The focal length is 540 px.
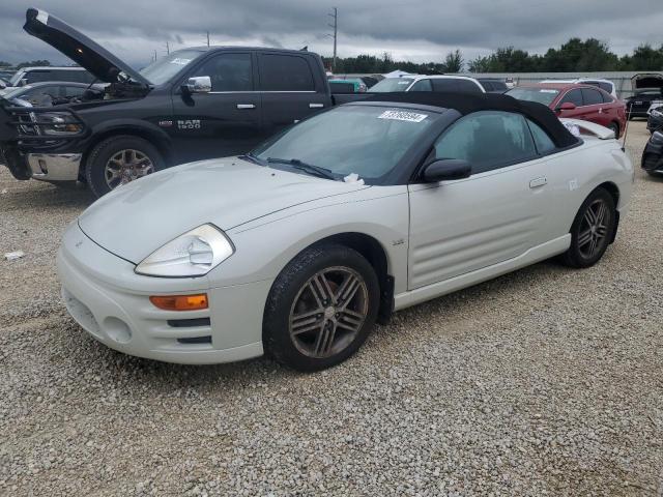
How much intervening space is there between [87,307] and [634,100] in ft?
76.0

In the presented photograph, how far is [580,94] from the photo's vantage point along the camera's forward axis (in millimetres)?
11758

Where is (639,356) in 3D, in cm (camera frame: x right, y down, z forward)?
(181, 64, 316)

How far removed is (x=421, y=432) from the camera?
8.04 ft

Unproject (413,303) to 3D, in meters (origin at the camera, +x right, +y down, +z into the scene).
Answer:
(0.50, 0.34, 3.26)

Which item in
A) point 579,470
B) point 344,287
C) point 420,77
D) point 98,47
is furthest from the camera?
point 420,77

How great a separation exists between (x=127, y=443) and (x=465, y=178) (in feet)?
7.68

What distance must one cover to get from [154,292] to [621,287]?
11.5 ft

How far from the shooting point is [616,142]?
4711 millimetres

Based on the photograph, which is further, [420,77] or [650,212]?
[420,77]

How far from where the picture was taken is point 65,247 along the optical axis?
9.59 feet

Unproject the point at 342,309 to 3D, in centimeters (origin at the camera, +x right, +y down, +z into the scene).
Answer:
(6, 33, 289)

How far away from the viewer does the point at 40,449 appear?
2.27 m

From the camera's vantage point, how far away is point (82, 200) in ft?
22.5

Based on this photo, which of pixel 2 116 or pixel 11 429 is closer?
pixel 11 429

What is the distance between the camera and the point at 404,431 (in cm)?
246

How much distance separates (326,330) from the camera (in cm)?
287

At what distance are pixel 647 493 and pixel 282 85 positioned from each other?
5.99m

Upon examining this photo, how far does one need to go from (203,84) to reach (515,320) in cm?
404

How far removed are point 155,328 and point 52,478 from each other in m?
0.71

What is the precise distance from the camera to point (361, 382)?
2826mm

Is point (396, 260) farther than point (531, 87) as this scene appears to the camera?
No

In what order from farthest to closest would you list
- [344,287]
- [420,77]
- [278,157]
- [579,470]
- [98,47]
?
1. [420,77]
2. [98,47]
3. [278,157]
4. [344,287]
5. [579,470]
